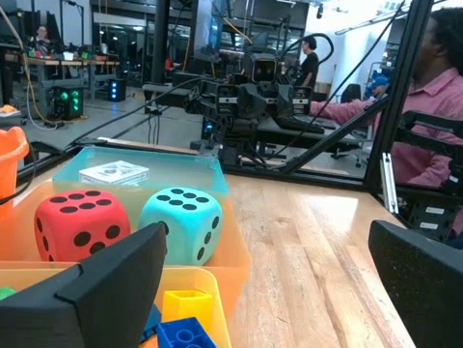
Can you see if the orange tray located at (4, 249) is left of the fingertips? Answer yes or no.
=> Yes
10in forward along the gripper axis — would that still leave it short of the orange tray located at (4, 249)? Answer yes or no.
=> No
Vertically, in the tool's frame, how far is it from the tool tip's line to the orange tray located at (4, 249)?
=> The orange tray located at (4, 249) is 5.0in down.
